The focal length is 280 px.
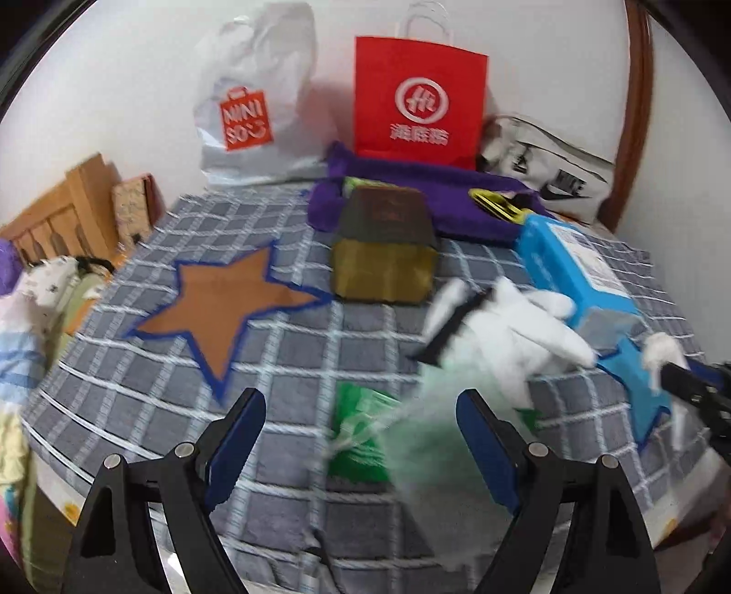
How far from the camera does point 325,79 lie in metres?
0.405

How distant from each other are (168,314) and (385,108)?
44.0 cm

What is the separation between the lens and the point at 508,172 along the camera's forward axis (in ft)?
1.401

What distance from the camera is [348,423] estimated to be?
0.145 meters

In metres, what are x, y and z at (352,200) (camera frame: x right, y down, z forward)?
(-0.008, -0.108, 0.243)

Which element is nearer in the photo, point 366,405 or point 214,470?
point 214,470

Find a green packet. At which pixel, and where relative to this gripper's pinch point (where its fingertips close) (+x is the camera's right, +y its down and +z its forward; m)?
[359,426], offset (0.000, 0.023, 0.012)

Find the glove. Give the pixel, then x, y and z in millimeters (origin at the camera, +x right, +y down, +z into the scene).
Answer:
(512, 334), at (101, 11, 169)

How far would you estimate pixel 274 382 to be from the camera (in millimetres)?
176

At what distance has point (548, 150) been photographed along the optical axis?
14.78 inches

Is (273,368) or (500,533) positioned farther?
(273,368)

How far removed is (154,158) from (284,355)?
72.5 cm

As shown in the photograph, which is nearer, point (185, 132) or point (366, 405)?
point (366, 405)

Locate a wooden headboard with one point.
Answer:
(60,215)

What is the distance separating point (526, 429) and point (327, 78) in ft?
2.046

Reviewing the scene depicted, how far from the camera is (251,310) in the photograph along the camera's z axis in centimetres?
22.1

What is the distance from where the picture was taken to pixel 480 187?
1.443ft

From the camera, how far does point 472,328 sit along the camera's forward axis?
0.591 feet

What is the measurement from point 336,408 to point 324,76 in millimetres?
587

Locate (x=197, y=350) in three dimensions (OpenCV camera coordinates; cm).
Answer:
(-12.6, 2.5, 19.0)
